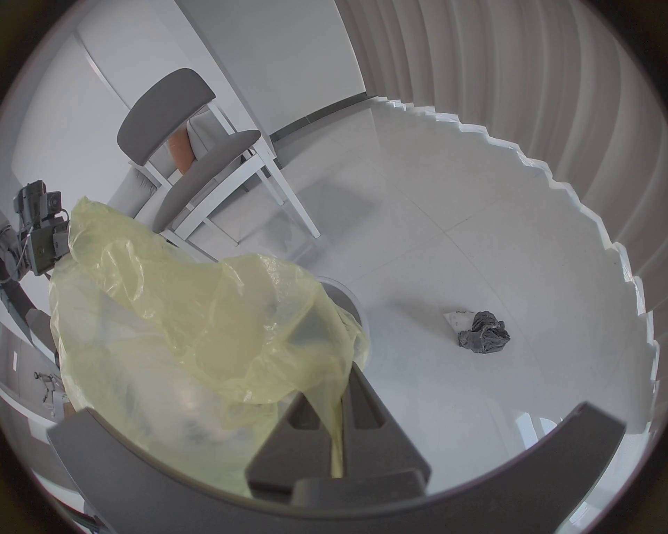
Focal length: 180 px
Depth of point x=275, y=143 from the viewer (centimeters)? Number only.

157.3

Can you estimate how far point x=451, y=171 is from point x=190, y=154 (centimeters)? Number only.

146.7

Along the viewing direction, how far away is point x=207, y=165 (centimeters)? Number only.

35.3

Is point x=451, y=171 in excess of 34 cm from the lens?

Yes

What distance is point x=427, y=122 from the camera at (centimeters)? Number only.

93.2

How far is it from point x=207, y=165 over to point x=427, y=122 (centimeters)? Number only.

133.5

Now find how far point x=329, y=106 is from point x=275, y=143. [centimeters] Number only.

68.2

